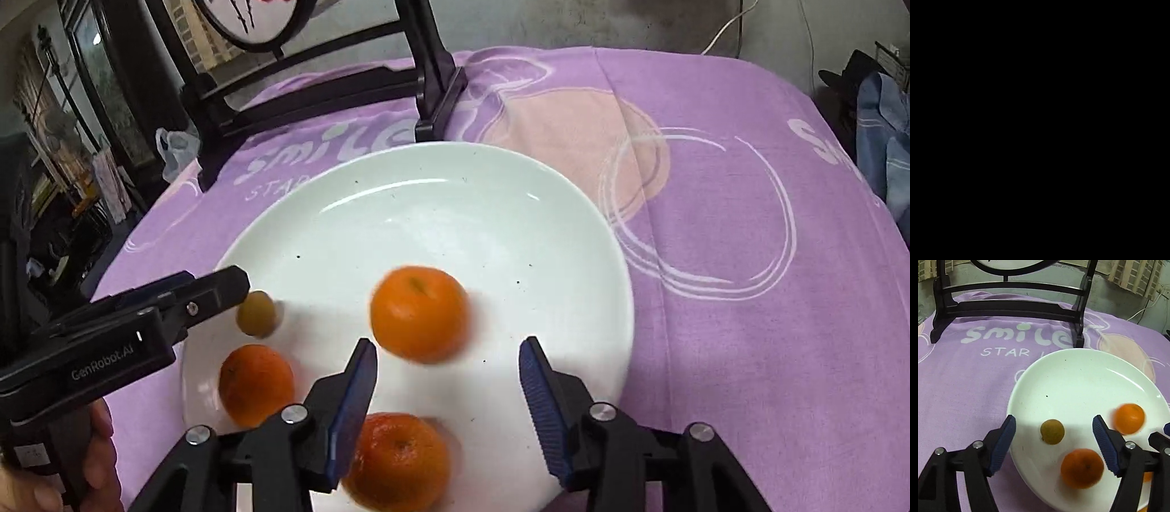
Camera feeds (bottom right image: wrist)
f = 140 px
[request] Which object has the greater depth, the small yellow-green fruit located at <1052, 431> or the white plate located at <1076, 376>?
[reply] I think the white plate.
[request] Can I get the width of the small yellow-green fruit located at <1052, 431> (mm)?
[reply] Approximately 26 millimeters.
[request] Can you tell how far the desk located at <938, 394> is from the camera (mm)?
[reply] Maybe 161 millimeters.
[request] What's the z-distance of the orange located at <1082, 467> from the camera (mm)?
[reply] The camera is 111 millimeters from the orange located at <1082, 467>.
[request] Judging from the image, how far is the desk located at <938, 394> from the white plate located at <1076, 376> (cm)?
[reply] Estimated: 22.2 centimeters.
